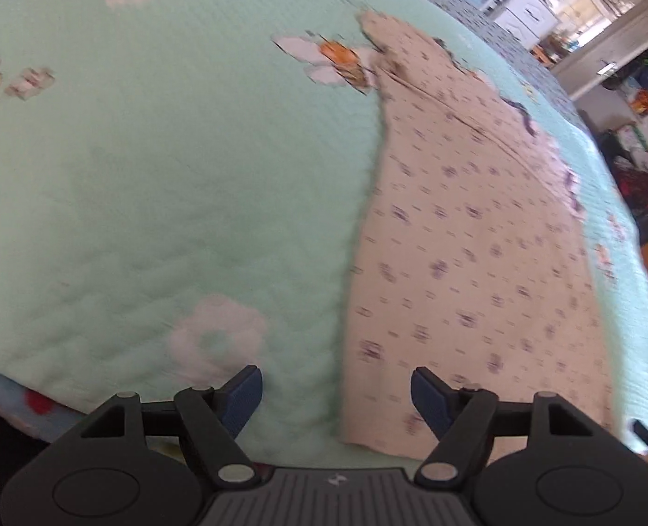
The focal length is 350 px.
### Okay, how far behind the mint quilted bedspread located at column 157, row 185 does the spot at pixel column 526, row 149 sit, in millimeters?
272mm.

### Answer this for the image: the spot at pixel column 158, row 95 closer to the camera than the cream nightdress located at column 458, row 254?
Yes.

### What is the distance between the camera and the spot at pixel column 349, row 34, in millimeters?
336mm.

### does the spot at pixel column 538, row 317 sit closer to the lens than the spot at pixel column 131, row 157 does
No.

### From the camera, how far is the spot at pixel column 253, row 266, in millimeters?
172mm.

